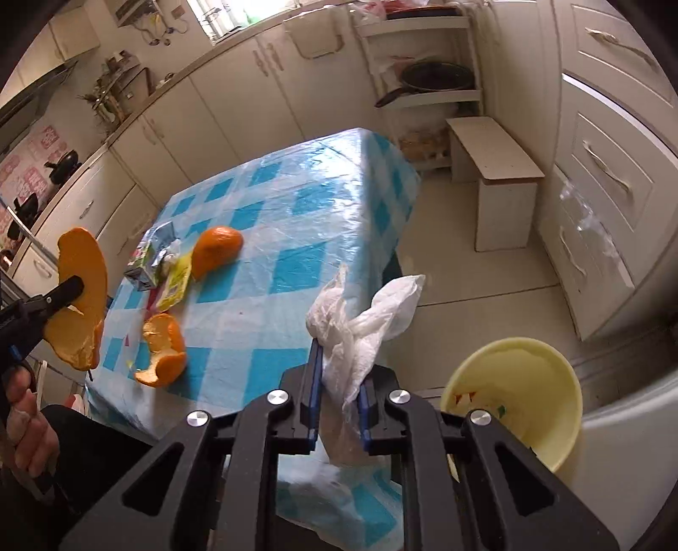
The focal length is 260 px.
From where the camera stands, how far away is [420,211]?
83.4 centimetres

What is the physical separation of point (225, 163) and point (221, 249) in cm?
116.0

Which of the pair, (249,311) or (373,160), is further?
(373,160)

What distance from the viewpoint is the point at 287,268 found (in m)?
0.260

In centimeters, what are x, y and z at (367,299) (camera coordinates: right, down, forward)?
(2.4, 1.3, 22.4)

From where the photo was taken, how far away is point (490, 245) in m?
0.650

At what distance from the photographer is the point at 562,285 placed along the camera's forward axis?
48.4cm

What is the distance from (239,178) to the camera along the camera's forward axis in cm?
44.3

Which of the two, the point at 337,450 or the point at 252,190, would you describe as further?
the point at 252,190

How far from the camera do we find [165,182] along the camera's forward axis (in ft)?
4.040

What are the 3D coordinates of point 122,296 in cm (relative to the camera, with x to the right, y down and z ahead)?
(-41.8, 2.3, 37.4)

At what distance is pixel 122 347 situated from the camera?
0.955 feet

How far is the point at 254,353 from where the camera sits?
212 mm

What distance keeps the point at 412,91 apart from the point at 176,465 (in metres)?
0.978

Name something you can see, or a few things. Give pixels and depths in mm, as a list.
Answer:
- crumpled white tissue (360, 322): 100 mm
- yellow bin (515, 390): 373 mm
- milk carton (153, 263): 313 mm
- cardboard stool (496, 169): 486 mm

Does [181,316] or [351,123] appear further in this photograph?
[351,123]

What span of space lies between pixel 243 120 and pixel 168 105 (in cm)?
43.3

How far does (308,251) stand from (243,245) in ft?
0.346
